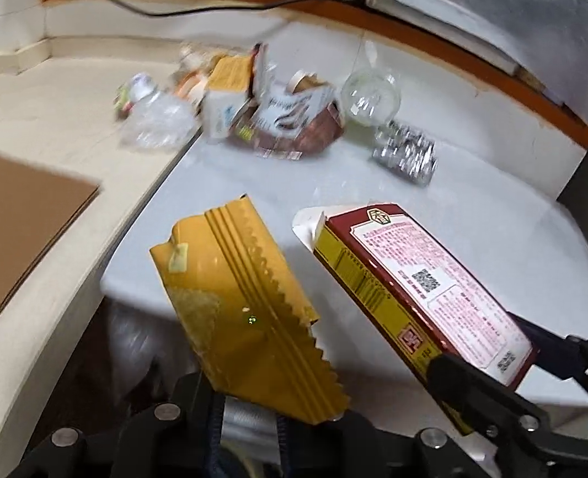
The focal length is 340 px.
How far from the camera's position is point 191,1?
0.401 m

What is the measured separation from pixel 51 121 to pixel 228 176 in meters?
0.224

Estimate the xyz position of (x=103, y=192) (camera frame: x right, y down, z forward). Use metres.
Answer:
(-0.145, -0.038, 0.232)

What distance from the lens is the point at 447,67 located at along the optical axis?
41.4 cm

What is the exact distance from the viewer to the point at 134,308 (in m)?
0.186

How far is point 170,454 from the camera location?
0.062m

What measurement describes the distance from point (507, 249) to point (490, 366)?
0.785ft

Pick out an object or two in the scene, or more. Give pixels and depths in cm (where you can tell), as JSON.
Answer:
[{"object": "beige counter", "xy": [39, 118], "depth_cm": 29.3}, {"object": "black cable", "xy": [163, 14]}, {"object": "yellow foil wrapper", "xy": [244, 306], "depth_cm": 8.3}]

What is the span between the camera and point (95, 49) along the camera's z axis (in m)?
0.453

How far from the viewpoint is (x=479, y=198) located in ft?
1.257

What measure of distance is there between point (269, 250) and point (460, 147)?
0.506 m

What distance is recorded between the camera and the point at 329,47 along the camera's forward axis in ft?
1.417

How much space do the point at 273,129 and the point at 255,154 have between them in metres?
0.032

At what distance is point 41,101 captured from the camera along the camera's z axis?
1.061ft

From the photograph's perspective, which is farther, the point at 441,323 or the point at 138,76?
the point at 138,76

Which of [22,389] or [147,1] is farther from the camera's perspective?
[147,1]

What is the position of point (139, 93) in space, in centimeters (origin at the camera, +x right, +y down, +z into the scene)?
(-16.3, -16.2, 32.1)

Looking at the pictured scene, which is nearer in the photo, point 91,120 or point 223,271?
point 223,271
